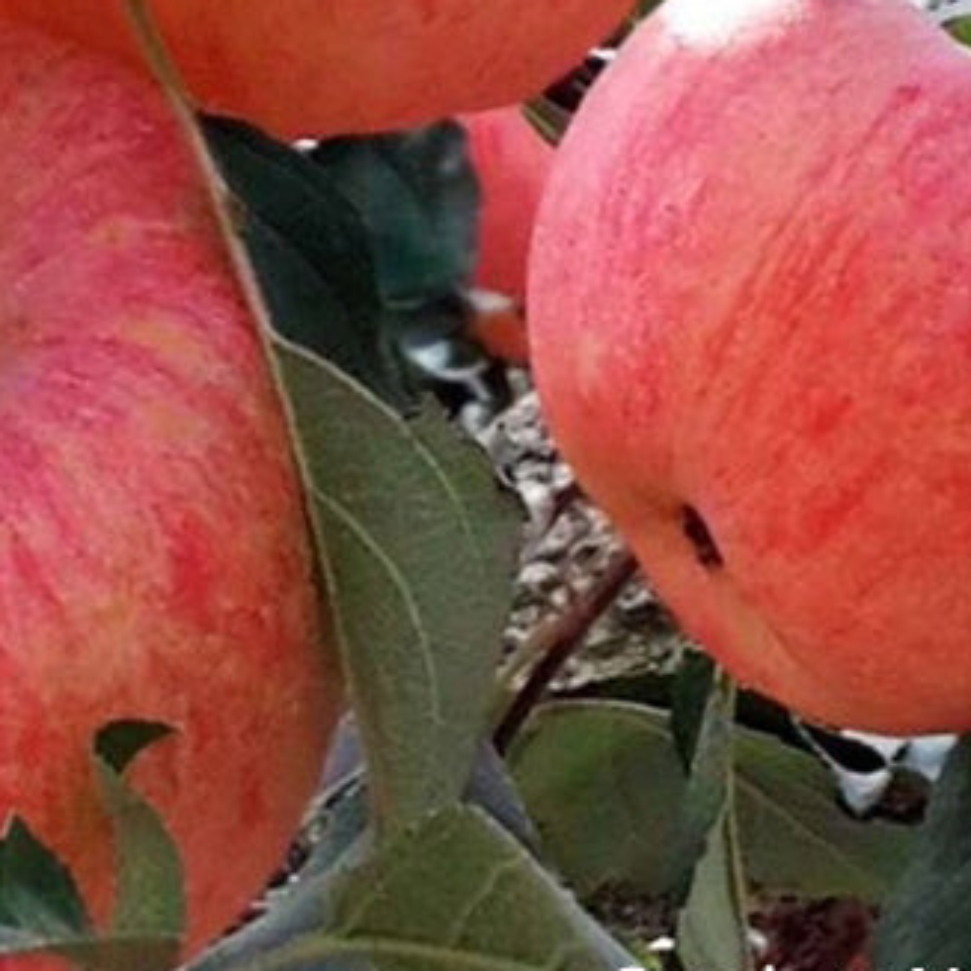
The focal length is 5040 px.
depth to the green leaf at (405, 580) = 42.3 cm
